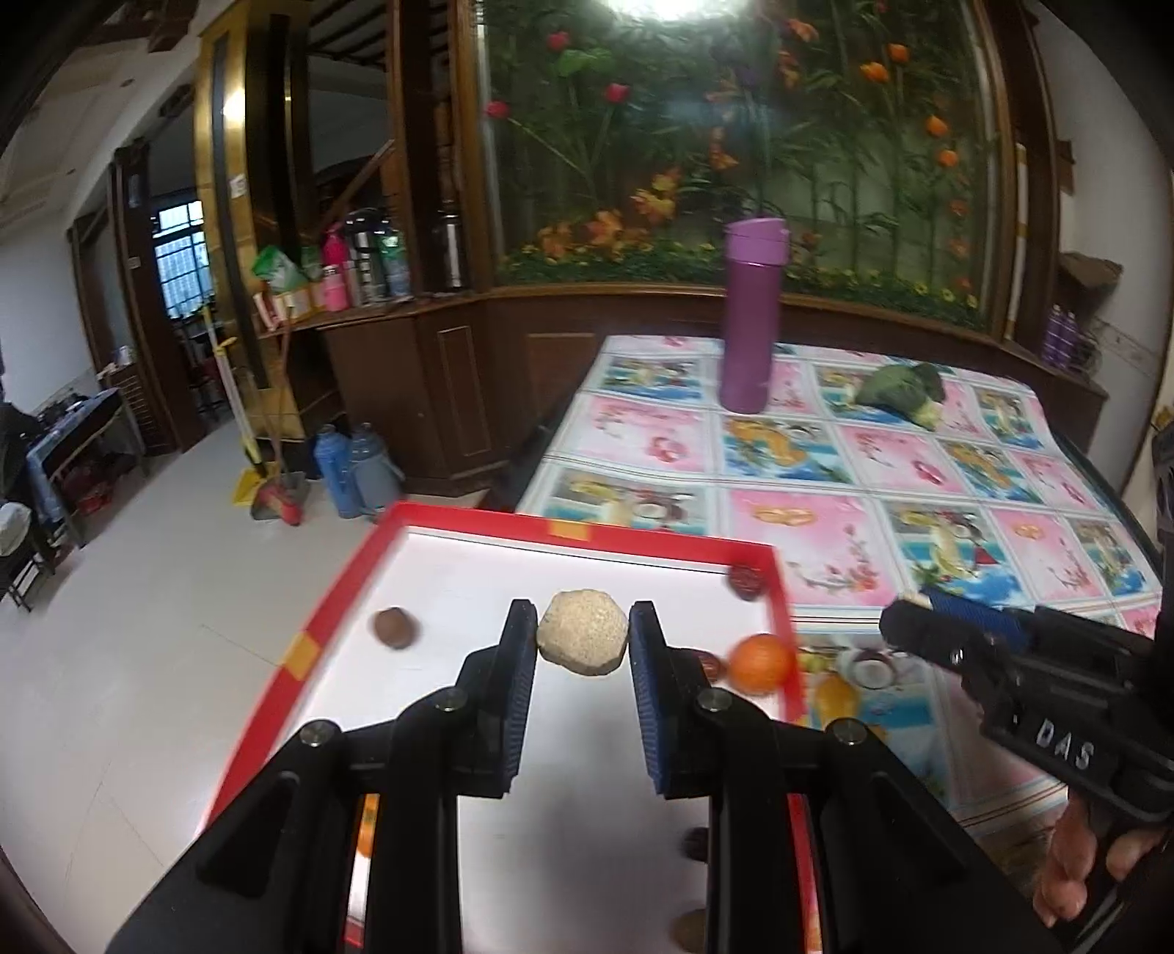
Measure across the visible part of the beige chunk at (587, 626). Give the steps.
Actual size ~ 2.4 cm
Endpoints: (569, 669), (602, 592)
Size in pixels = sqrt((602 - 569)**2 + (669 - 592)**2) = 84 px
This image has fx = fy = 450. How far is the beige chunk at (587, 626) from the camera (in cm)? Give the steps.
Depth = focal length * actual size / size in pixels = 450 * 2.4 / 84 = 12.9 cm
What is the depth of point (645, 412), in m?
0.491
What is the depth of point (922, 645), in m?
0.120
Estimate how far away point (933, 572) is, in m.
0.271
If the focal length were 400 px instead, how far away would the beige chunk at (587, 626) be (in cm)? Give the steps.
Depth = focal length * actual size / size in pixels = 400 * 2.4 / 84 = 11.4 cm
